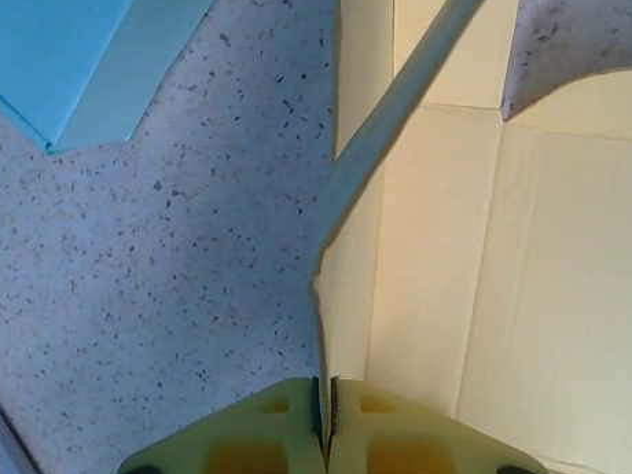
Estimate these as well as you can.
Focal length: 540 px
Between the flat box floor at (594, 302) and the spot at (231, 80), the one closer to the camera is the flat box floor at (594, 302).
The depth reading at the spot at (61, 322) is 289mm.
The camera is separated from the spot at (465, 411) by 203mm.
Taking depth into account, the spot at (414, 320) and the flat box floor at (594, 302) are 60mm apart.
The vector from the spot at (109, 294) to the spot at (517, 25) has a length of 219mm.
